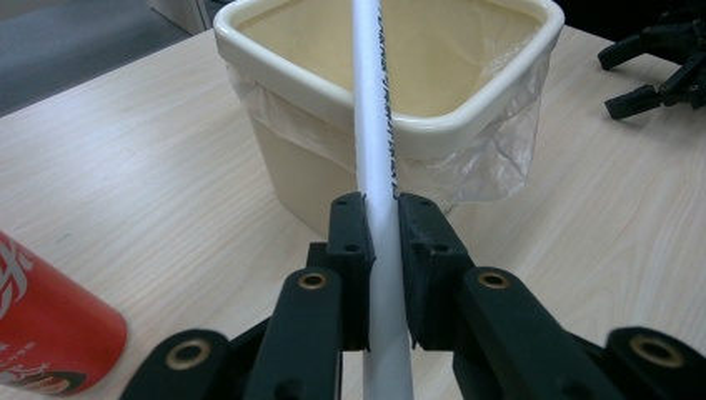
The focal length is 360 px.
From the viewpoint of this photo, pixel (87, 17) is 73.6in away.
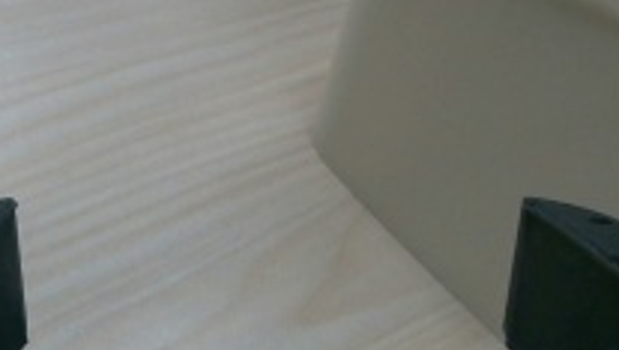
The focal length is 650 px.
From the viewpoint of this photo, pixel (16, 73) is 9.3in away.
